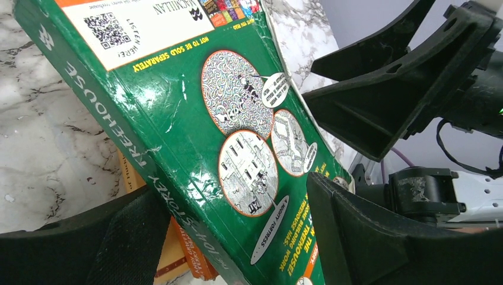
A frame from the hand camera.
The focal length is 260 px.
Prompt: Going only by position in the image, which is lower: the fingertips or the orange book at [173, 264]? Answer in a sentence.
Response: In the image, the orange book at [173, 264] appears lower than the fingertips.

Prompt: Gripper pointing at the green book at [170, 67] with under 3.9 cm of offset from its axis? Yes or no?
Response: no

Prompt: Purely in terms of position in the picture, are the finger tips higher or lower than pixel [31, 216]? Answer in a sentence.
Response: The finger tips are higher in the picture.

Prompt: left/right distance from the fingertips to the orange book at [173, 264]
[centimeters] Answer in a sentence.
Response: Lining my fingers up with the orange book at [173, 264] takes a sideways move of 4.9 cm left.

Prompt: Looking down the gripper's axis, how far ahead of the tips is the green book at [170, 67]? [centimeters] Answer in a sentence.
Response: Moving straight along its axis, the tool tip reaches the level of the green book at [170, 67] after 1.5 cm.

